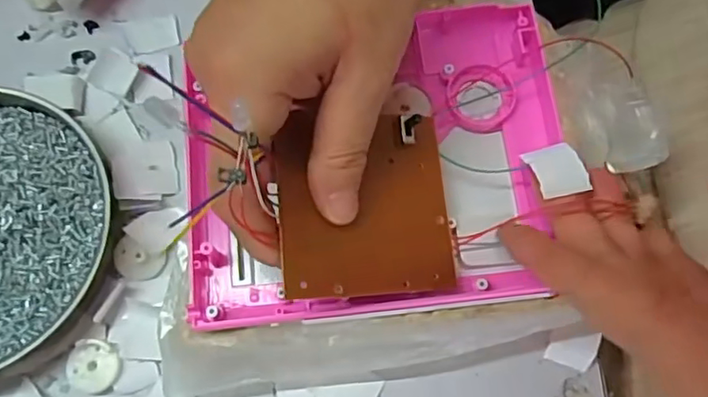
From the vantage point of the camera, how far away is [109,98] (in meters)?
0.31

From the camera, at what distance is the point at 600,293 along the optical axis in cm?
19.1

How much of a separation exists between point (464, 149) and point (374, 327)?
0.299ft

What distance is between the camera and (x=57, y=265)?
275 millimetres

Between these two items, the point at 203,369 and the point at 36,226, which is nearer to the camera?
the point at 203,369

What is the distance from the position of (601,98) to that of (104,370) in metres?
0.26

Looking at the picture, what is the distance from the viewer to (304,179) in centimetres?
22.1

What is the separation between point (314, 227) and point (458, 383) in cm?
10.4

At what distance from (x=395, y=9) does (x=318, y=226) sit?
8.4 centimetres

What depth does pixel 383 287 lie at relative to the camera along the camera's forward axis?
0.23m

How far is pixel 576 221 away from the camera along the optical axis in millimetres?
225

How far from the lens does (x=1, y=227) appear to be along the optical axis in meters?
0.27

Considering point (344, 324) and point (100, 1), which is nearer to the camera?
point (344, 324)

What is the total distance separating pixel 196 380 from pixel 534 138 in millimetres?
181

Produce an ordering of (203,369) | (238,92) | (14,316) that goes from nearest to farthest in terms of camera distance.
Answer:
1. (238,92)
2. (203,369)
3. (14,316)

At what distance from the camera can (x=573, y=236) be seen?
0.22 meters

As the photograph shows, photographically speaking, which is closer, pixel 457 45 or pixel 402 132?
pixel 402 132

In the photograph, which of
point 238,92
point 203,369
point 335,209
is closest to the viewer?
point 238,92

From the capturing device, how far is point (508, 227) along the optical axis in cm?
23.1

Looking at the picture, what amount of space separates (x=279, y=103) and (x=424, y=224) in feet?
0.28

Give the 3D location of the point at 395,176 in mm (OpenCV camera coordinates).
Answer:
(17, -9, 243)

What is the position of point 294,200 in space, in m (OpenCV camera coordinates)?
(-0.022, 0.001, 0.221)

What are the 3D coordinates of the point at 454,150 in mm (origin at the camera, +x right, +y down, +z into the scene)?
(46, -22, 270)
